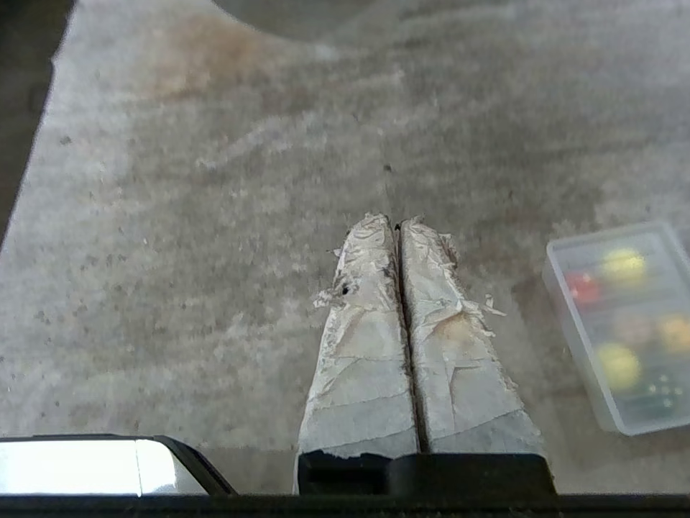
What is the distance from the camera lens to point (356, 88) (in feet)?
3.077

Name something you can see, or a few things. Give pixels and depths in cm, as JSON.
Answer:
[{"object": "dice", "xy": [583, 287], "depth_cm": 64.3}]

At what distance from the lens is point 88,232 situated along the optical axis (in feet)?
2.798

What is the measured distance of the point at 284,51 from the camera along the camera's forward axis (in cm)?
101.2

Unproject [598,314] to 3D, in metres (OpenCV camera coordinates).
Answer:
(0.349, 0.076, 0.627)

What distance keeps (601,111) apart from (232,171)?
0.695 metres

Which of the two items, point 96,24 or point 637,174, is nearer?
point 637,174

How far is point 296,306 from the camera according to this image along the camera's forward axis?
29.19 inches

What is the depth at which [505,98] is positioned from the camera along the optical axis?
885 mm

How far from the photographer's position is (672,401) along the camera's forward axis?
57.3 cm

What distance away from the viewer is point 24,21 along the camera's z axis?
3.819 feet

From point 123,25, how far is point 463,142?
863mm

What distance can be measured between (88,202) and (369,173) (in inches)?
20.93

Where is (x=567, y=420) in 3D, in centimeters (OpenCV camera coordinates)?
(30.3, 22.0, 62.1)

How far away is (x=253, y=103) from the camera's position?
0.953 meters

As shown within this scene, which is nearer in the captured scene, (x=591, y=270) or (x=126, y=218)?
(x=591, y=270)

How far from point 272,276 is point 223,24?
2.182 ft
